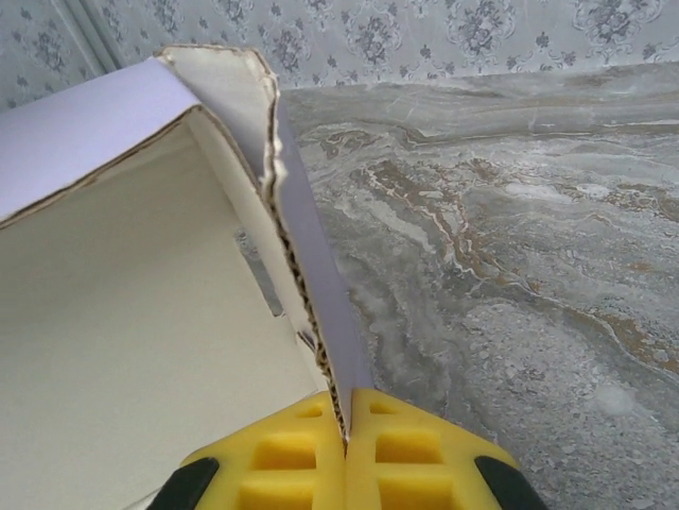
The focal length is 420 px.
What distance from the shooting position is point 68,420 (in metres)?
0.122

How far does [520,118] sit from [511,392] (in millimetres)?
240

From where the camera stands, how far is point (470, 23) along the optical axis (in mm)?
412

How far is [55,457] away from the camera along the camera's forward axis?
0.412 feet

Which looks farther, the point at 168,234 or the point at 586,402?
the point at 586,402

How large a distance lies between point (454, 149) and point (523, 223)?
0.332 ft

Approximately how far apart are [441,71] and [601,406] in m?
0.398

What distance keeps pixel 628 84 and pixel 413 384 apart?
1.024 ft

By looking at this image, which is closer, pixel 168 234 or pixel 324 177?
pixel 168 234

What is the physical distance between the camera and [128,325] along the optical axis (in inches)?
4.57

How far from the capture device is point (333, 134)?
378mm

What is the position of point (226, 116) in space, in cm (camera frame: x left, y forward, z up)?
(2.0, 7.4, 2.5)

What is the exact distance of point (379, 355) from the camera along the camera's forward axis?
0.615 ft

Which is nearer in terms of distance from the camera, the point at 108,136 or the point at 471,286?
the point at 108,136

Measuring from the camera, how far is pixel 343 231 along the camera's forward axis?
264 millimetres

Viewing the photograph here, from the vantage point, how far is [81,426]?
12.5 centimetres

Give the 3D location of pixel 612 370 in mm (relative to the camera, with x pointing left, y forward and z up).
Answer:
(-105, 158, -44)

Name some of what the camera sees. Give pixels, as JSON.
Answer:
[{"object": "raised side wall", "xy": [318, 276]}]
